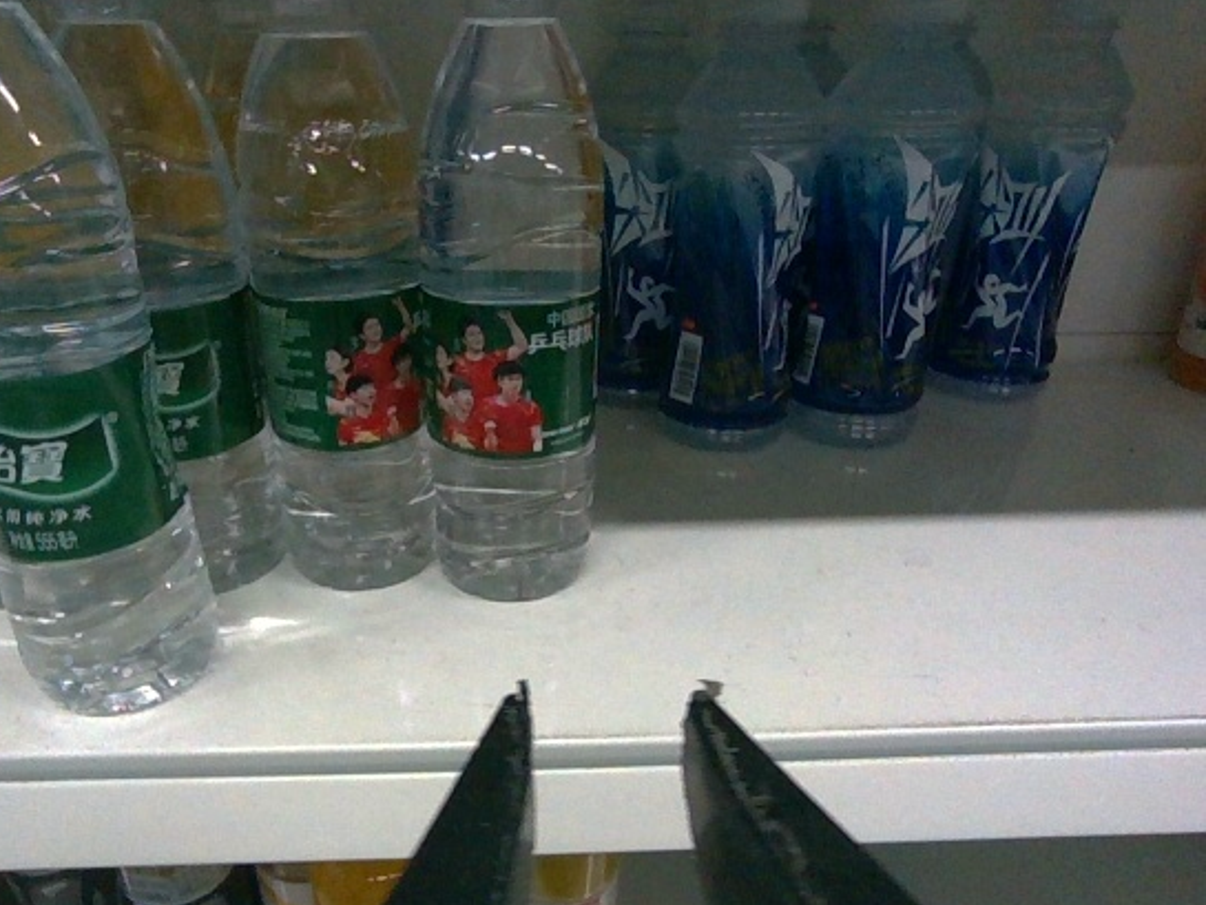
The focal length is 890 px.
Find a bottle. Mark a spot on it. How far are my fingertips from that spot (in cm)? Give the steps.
Where the fingertips would meet: pixel (595, 719), depth ≈ 10.1 cm
Bottle: pixel (510, 171), depth ≈ 27.5 cm
Forward = object depth − fingertip depth = 27.5 − 10.1 = 17.4 cm
Right of the fingertips ≈ -1.1 cm
Down from the fingertips ≈ -13.1 cm
Straight-line distance = √(forward² + right² + down²) = √(17.4² + (-1.1)² + (-13.1)²) = 21.8 cm
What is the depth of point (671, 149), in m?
0.440
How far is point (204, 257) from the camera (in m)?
0.295
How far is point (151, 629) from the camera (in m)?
0.278
